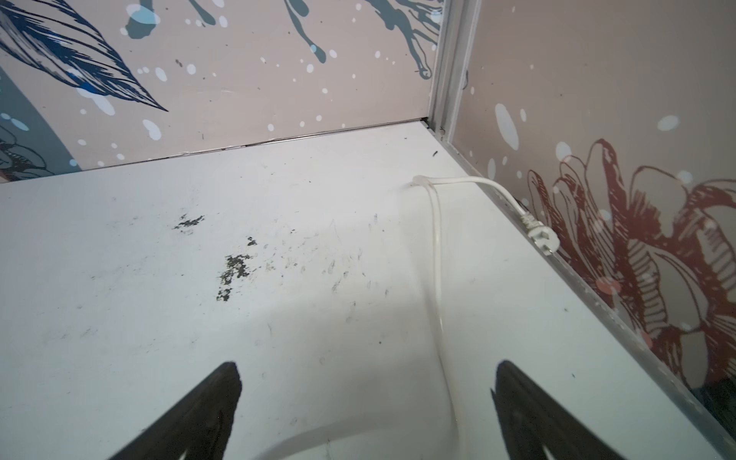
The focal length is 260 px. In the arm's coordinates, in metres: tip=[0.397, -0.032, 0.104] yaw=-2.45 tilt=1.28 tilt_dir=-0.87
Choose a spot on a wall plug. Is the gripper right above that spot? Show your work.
Wall plug: at (543, 239)
Spot straight below the gripper: (368, 431)
Offset right in the image ≈ 0.199 m
Offset up in the image ≈ 0.165 m
Image right, in the arm's axes = (cos(yaw), sin(yaw)) = (cos(-2.45), sin(-2.45)) = (-0.770, -0.638)
Image up, in the arm's axes = (-sin(yaw), cos(yaw)) = (0.638, -0.770)
Move = offset right * image right + offset up * image up = 0.199 * (-0.770, -0.638) + 0.165 * (0.638, -0.770) = (-0.048, -0.254) m
Goal = tip + move = (0.397, -0.032) + (-0.048, -0.254) = (0.349, -0.286) m
Length of the move = sqrt((-0.048)^2 + (-0.254)^2) = 0.258 m
Lined up (within 0.02 m)? 0.258 >= 0.02, so no
